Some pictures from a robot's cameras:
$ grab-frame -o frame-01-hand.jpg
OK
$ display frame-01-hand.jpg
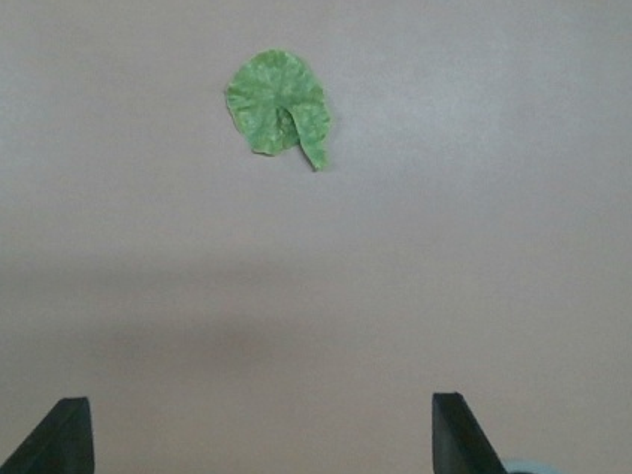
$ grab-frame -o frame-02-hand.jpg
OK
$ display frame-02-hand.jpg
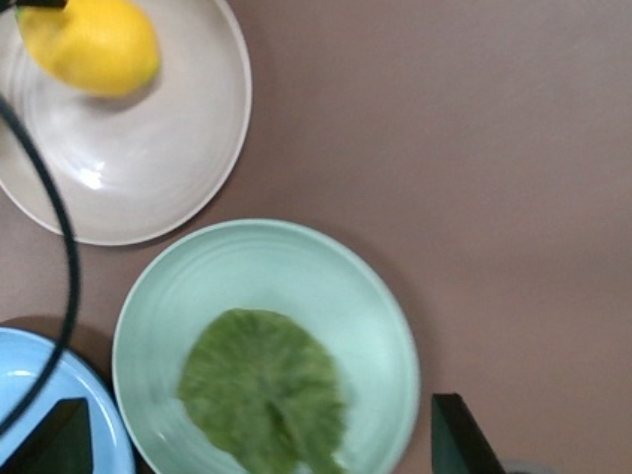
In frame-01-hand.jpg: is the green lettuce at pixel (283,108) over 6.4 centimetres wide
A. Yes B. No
A

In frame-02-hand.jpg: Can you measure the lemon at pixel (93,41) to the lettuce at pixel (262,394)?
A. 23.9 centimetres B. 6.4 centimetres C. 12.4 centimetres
A

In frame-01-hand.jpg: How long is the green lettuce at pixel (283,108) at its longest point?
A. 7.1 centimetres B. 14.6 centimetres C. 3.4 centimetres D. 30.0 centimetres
B

